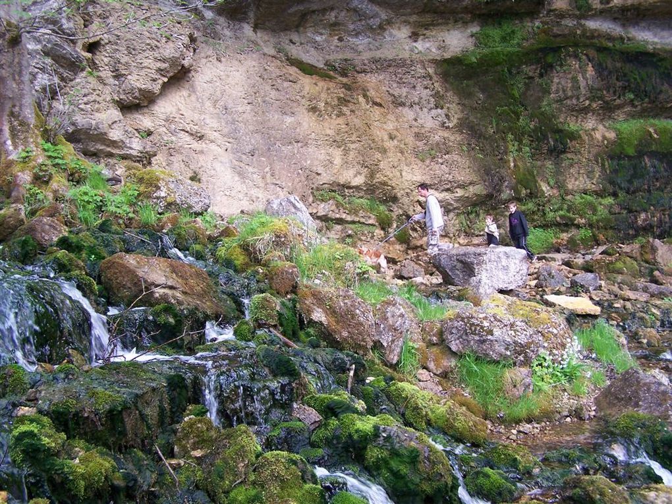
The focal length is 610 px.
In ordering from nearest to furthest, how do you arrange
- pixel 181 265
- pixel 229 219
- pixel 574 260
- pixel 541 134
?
pixel 181 265 → pixel 229 219 → pixel 574 260 → pixel 541 134

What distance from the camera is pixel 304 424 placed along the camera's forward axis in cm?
425

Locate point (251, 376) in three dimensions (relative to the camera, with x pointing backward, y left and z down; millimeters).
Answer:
(-4516, 632, 929)

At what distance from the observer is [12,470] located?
9.66 ft

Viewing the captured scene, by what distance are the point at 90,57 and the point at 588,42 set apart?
37.5ft

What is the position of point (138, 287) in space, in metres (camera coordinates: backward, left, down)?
(-5.61, 1.83, 0.33)

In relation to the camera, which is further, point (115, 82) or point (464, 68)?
point (464, 68)

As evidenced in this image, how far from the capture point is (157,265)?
5914mm

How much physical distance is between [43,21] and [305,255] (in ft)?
19.3

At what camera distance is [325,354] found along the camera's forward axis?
5715 mm

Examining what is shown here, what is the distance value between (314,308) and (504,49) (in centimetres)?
1085

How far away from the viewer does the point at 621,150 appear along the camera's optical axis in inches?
578

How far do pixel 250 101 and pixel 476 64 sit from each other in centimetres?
568

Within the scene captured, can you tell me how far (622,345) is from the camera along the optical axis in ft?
25.0

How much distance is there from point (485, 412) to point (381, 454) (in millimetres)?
2524

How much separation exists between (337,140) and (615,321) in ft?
23.4

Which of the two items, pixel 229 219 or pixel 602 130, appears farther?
pixel 602 130

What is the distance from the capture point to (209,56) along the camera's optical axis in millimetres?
12961

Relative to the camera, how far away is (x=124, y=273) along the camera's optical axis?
18.6ft

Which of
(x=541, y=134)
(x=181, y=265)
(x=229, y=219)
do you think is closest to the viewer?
(x=181, y=265)

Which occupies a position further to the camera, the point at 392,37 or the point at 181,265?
the point at 392,37

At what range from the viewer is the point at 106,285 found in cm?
570

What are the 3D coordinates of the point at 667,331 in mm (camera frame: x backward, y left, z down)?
(-9281, -5078, 1213)
